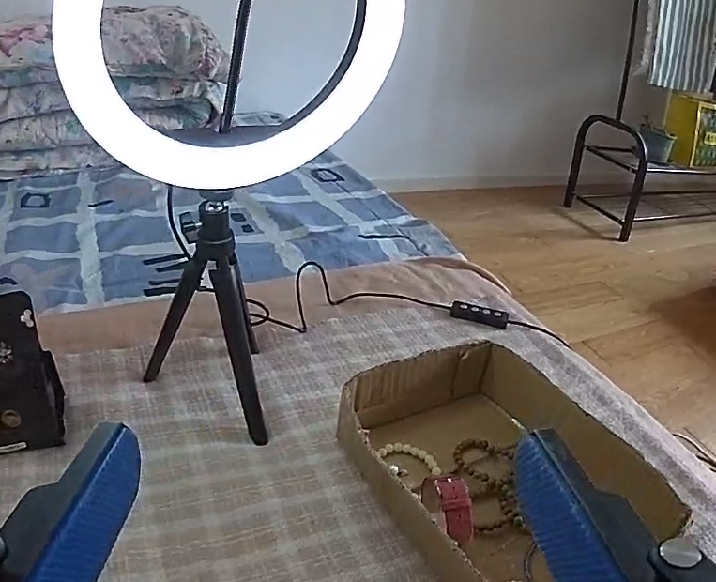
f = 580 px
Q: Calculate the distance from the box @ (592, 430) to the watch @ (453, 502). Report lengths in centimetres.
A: 15.3
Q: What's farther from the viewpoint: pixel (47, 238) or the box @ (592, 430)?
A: pixel (47, 238)
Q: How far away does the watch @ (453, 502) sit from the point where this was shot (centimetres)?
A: 36.6
